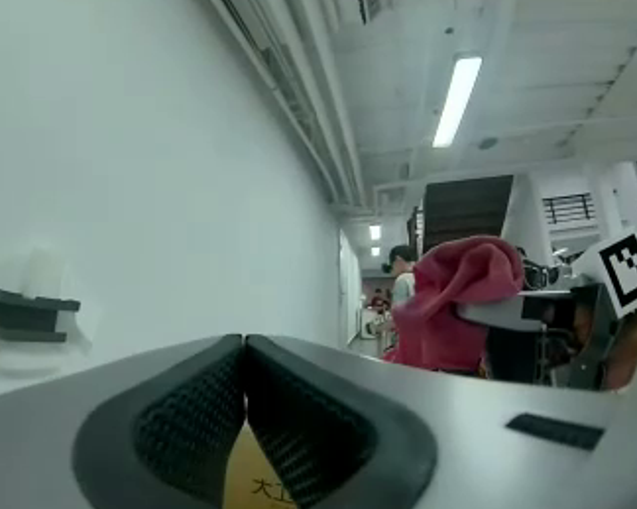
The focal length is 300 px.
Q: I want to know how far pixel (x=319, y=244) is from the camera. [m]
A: 2.83 m
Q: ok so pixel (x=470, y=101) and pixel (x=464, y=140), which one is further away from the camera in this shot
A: Pixel (x=464, y=140)
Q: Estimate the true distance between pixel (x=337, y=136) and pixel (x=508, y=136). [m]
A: 1.74 m
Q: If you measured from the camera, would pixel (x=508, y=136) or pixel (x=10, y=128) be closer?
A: Pixel (x=10, y=128)
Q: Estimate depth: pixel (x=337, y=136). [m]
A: 2.37 m
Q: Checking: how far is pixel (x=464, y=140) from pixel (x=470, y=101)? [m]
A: 0.55 m
